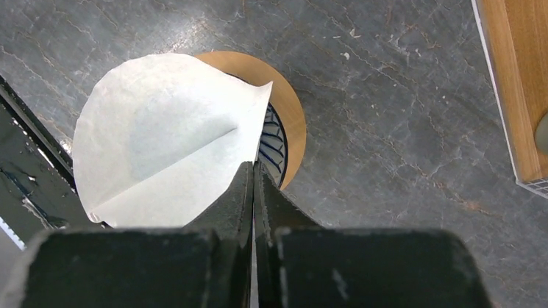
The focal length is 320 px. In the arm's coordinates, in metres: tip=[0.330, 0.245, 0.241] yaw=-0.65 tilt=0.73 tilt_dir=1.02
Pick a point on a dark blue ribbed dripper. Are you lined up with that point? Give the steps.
Dark blue ribbed dripper: at (273, 142)
Spot straight below the gripper: (259, 152)
Offset right in the picture ≈ 0.008 m
Offset up in the picture ≈ 0.006 m
Picture right, in the arm's axes = (cos(yaw), sin(yaw)) = (cos(-0.65), sin(-0.65)) = (0.796, -0.605)
Picture up, in the arm's axes = (-sin(yaw), cos(yaw)) = (0.605, 0.796)
Move = offset right × picture right + offset up × picture up = 0.008 × (0.796, -0.605) + 0.006 × (0.605, 0.796) = (0.010, 0.000) m
Goal = tip + move = (0.330, 0.245) + (0.010, 0.000) = (0.340, 0.245) m
Distance to move = √(0.010² + 0.000²) = 0.010 m
Lined up (within 0.02 m)? 0.010 < 0.02, so yes
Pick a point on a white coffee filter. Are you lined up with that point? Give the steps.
White coffee filter: at (161, 132)
Spot straight below the gripper: (259, 152)
Offset right in the picture ≈ -0.046 m
Offset up in the picture ≈ 0.017 m
Picture right, in the arm's axes = (cos(yaw), sin(yaw)) = (cos(-0.65), sin(-0.65)) = (0.796, -0.605)
Picture up, in the arm's axes = (-sin(yaw), cos(yaw)) = (0.605, 0.796)
Move = offset right × picture right + offset up × picture up = -0.046 × (0.796, -0.605) + 0.017 × (0.605, 0.796) = (-0.026, 0.041) m
Goal = tip + move = (0.330, 0.245) + (-0.026, 0.041) = (0.304, 0.286) m
Distance to move = √((-0.026)² + 0.041²) = 0.049 m
Lined up (within 0.02 m)? 0.049 ≥ 0.02, so no
